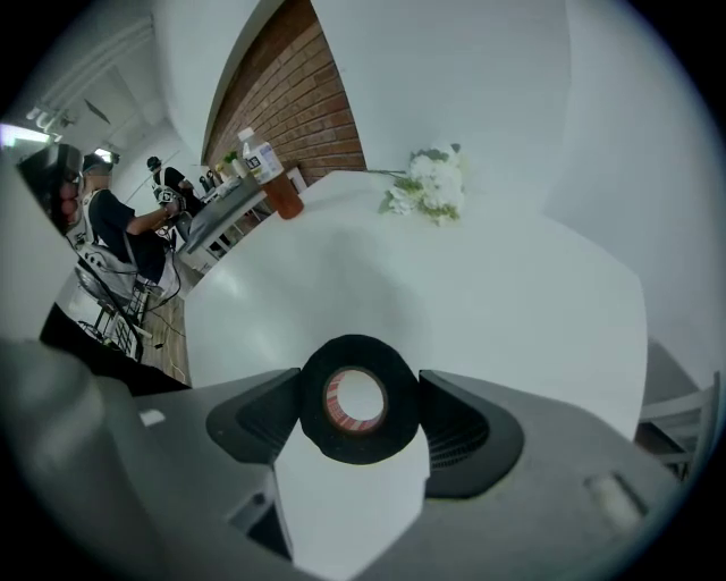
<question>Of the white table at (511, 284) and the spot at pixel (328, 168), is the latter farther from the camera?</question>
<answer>Yes</answer>
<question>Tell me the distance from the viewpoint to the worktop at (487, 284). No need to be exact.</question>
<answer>17 cm</answer>
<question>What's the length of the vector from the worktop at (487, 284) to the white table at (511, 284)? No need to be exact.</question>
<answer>3 cm</answer>
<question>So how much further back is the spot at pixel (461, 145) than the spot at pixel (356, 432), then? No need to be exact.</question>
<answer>14 cm</answer>
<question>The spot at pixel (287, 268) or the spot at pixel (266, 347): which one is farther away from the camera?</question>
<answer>The spot at pixel (287, 268)</answer>
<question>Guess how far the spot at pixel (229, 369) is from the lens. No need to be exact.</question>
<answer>21 cm</answer>
